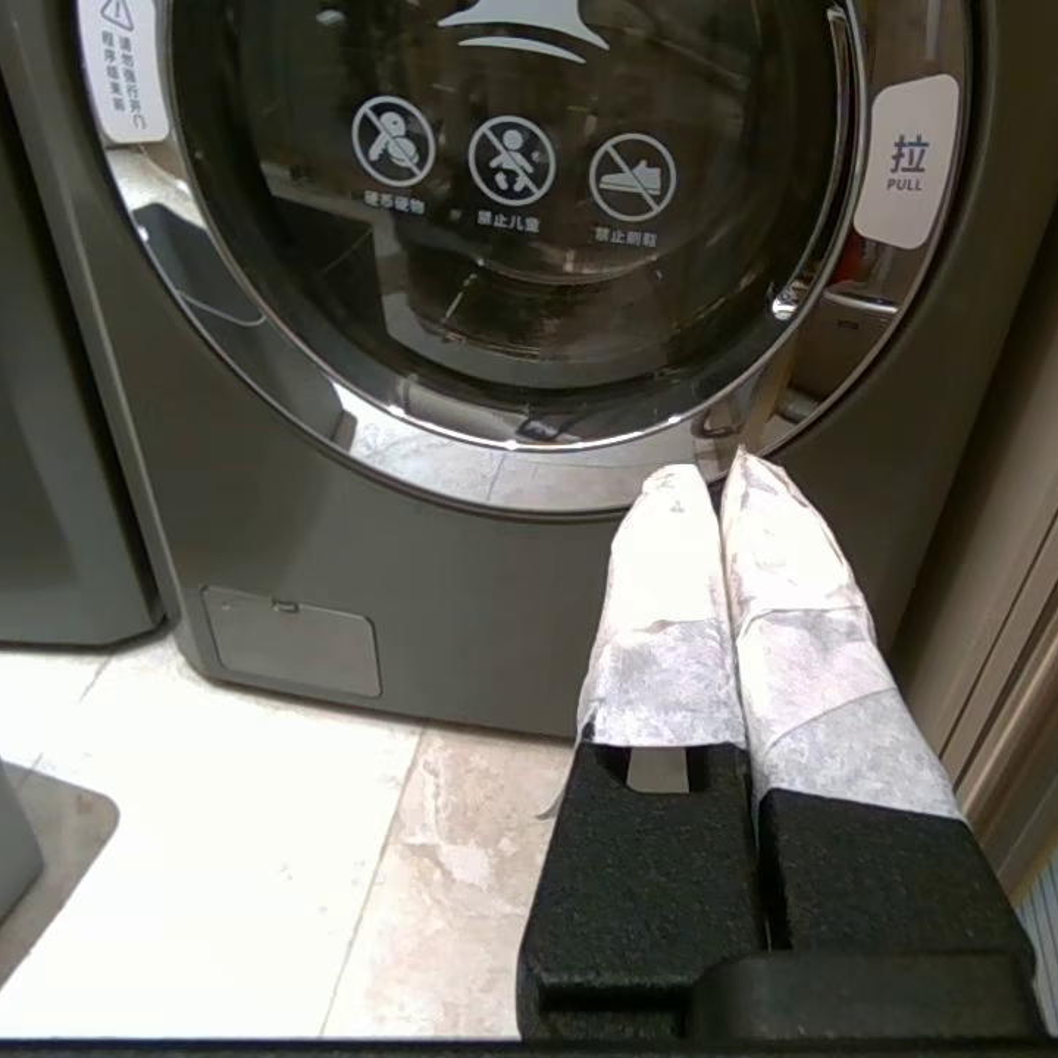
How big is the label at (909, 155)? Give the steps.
Actual span ≈ 9.6 cm
Opposite edges: (895, 245), (922, 78)
Apparent span = √((922 − 895)² + (245 − 78)²) = 169 px
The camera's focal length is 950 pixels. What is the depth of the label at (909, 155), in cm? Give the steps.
Depth = focal length × actual span / apparent span = 950 × 9.6 / 169 = 54.0 cm
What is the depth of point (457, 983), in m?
0.742
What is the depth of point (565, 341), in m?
0.667
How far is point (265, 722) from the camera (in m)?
0.916
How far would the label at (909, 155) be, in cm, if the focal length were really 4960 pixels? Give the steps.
Depth = focal length × actual span / apparent span = 4960 × 9.6 / 169 = 281.8 cm
